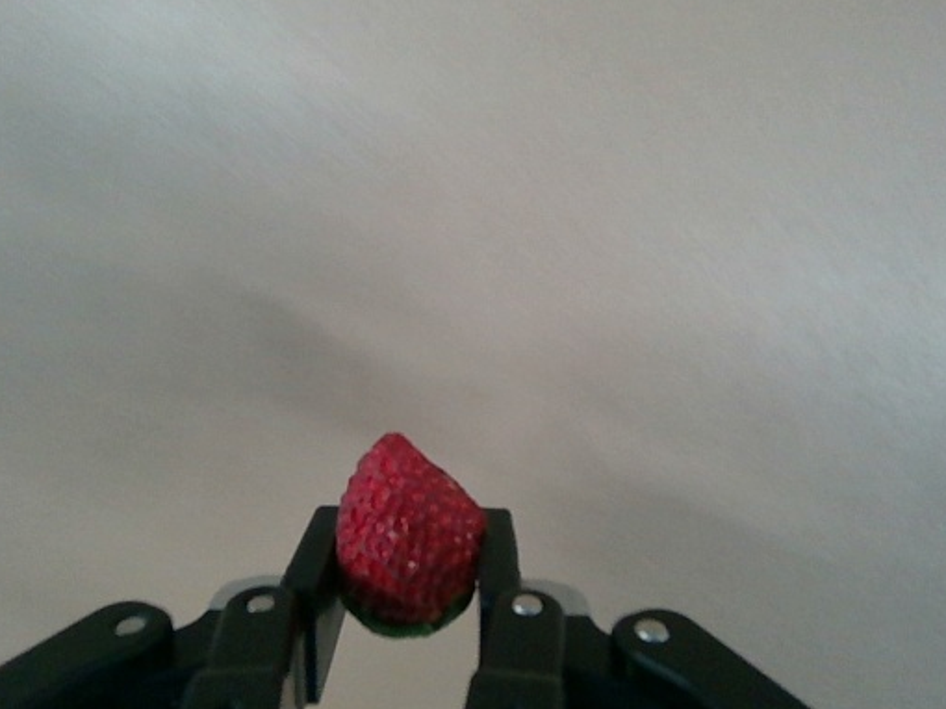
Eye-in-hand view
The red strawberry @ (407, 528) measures 3 centimeters across.
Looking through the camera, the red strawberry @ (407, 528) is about 14 centimeters away.
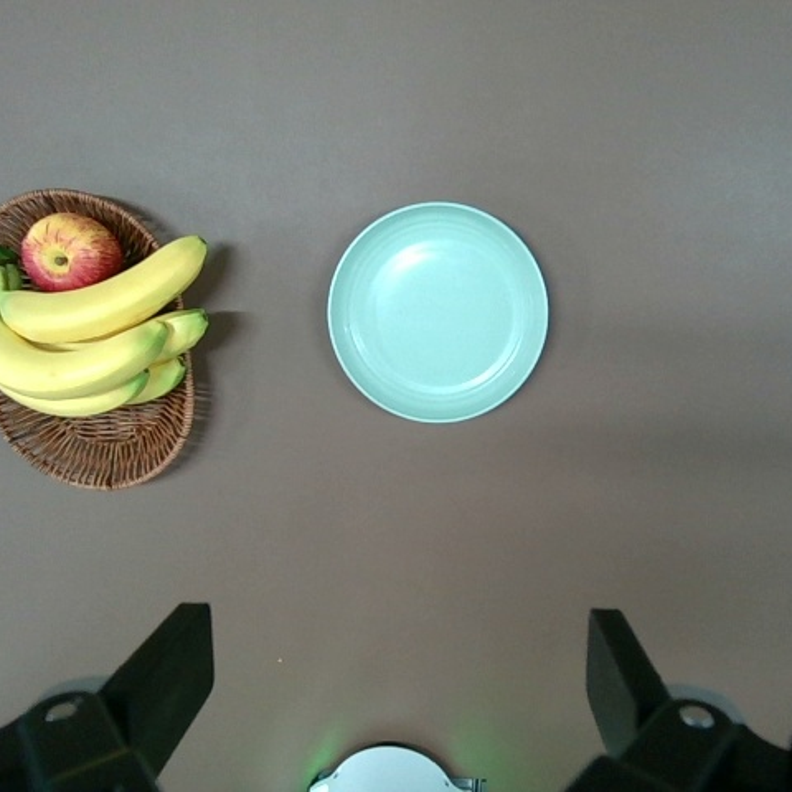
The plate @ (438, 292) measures 20 centimeters across.
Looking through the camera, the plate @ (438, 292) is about 59 centimeters away.
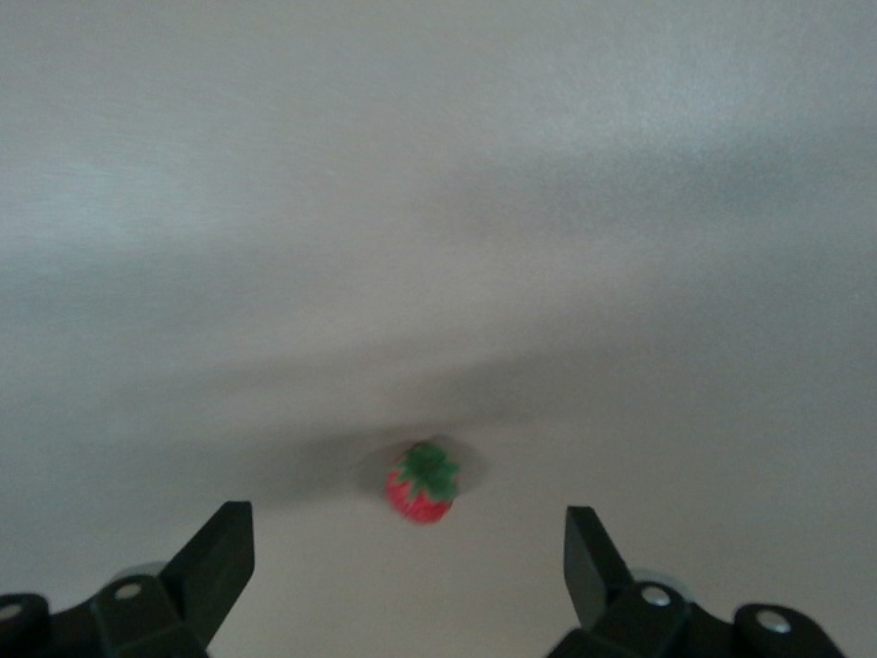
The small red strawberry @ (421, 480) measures 3 centimeters across.
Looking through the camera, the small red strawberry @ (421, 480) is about 22 centimeters away.
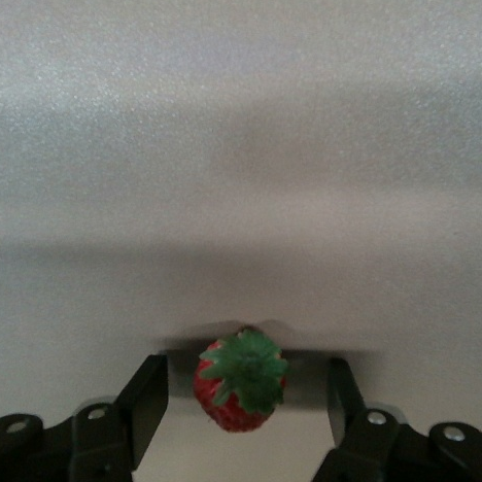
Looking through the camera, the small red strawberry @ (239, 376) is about 13 centimeters away.
